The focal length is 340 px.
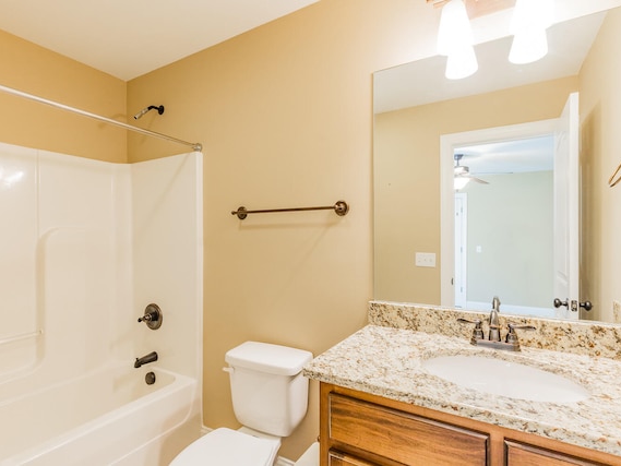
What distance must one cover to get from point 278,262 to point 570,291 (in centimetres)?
124

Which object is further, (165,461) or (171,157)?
(171,157)

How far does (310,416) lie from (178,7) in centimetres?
214

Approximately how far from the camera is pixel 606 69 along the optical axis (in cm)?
113

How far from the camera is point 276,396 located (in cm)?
155

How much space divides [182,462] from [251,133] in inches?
61.8

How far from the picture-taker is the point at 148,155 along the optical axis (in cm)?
238

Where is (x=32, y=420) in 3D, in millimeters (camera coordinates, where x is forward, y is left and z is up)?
(1820, 1486, -1003)

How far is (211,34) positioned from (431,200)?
154 centimetres

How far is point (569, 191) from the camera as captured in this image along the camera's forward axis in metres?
1.21

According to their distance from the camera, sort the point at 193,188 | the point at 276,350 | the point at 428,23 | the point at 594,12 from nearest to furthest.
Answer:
the point at 594,12 < the point at 428,23 < the point at 276,350 < the point at 193,188

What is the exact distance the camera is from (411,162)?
1.50 metres

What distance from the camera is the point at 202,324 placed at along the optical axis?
207 cm

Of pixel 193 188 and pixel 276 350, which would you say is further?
pixel 193 188

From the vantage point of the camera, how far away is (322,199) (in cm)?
166

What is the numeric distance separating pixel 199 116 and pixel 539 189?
1.84 meters

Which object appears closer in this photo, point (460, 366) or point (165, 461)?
point (460, 366)

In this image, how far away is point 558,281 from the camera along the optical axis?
1.22 meters

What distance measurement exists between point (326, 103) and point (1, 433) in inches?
90.7

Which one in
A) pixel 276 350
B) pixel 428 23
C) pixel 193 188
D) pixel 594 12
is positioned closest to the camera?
pixel 594 12

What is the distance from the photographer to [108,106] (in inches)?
95.9

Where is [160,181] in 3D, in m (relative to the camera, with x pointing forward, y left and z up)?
(2.24, 0.99, 0.34)

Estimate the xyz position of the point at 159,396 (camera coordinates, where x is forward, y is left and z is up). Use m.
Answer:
(1.82, 0.81, -0.88)
